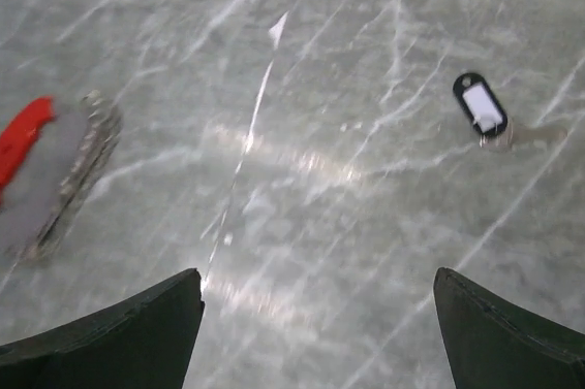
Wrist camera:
<question>Estimate the distance between the camera and the white label. [cm] Answer in a sentence.</question>
<answer>The photo places the white label at a depth of 27.1 centimetres.</answer>
<question>How far should you strafe to line up with the white label? [cm] Answer in a sentence.</question>
<answer>Relative to the jaws, the side-to-side position of the white label is 10.6 centimetres to the right.</answer>
